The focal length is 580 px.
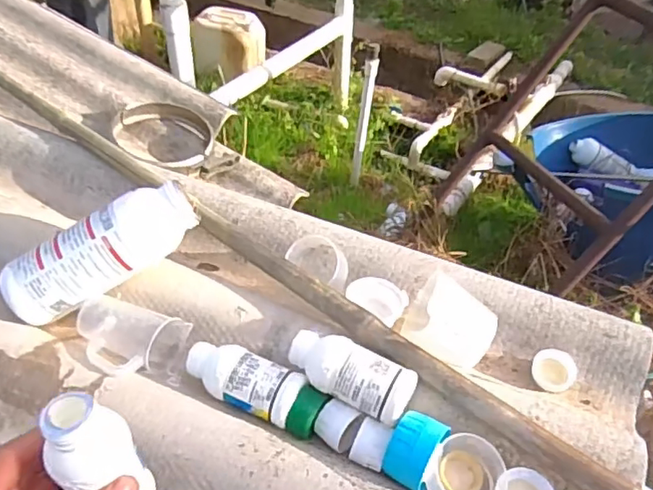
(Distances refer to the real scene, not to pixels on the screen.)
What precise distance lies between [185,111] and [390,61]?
1.622 m

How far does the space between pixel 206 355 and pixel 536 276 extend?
3.754 feet

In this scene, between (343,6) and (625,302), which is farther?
(343,6)

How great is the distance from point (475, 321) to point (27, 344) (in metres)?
0.398

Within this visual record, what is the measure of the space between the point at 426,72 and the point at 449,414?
2297mm

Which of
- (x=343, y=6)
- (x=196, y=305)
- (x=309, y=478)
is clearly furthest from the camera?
(x=343, y=6)

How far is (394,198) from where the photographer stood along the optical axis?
6.270 ft

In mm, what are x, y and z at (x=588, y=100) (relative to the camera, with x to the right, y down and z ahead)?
(1117, -614, 2491)

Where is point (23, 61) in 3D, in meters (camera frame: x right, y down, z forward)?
(-0.658, -0.398, 1.273)

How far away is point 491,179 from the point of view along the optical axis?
2.024 meters

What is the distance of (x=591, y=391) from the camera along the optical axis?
1.743 ft

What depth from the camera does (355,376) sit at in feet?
1.504

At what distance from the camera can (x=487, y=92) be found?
239.1 centimetres

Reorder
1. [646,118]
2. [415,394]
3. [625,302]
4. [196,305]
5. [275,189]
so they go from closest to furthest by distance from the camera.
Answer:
[415,394] → [196,305] → [275,189] → [625,302] → [646,118]

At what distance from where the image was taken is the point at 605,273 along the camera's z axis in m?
1.454

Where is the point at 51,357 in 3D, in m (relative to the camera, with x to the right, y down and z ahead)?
(-0.236, 0.096, 0.499)

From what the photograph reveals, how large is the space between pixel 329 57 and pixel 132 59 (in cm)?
93.1

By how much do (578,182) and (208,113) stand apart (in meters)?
1.102

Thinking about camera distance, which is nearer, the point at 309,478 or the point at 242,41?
the point at 309,478

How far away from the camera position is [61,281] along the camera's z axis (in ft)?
1.699

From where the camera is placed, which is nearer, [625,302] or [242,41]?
[625,302]

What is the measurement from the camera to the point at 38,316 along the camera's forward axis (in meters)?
0.527

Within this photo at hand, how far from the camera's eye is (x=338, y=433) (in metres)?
0.461
